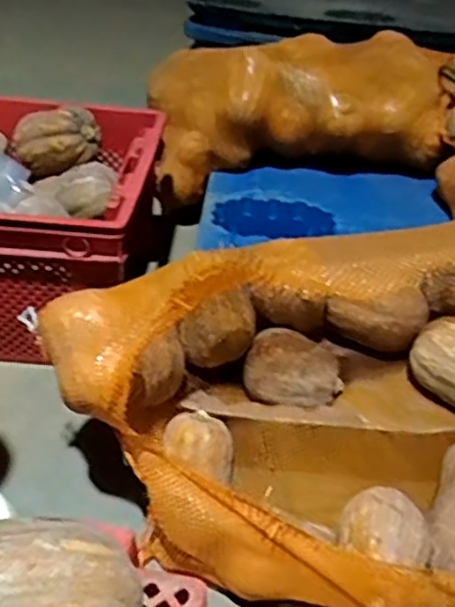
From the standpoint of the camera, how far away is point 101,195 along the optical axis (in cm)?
110.5

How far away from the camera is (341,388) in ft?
2.966

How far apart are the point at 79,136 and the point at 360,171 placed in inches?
23.93

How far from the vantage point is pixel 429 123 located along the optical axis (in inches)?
56.82

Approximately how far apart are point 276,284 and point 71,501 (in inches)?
17.36

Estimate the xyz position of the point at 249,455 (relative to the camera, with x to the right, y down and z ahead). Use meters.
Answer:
(0.030, 0.204, 0.886)

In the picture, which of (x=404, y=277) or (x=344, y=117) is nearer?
(x=404, y=277)

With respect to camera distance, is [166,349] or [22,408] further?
[22,408]

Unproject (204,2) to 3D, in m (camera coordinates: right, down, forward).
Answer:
(-0.083, -1.092, 2.304)

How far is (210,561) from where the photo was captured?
766mm

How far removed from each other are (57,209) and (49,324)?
0.355 m

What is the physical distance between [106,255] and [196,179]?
495mm

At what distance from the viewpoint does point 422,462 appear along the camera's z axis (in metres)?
0.877

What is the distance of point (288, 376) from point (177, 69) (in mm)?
853

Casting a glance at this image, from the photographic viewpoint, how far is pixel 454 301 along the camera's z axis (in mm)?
897

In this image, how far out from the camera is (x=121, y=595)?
21.2 cm

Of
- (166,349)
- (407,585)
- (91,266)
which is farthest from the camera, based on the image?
(91,266)

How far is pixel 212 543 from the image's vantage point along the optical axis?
29.52 inches

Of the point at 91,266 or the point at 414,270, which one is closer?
the point at 414,270

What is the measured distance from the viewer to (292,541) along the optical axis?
2.430 ft

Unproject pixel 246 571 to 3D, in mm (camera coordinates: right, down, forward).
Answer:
(22, 306, 758)

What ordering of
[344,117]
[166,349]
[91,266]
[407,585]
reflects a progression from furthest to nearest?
[344,117] → [91,266] → [166,349] → [407,585]

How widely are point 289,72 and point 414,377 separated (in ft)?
2.376
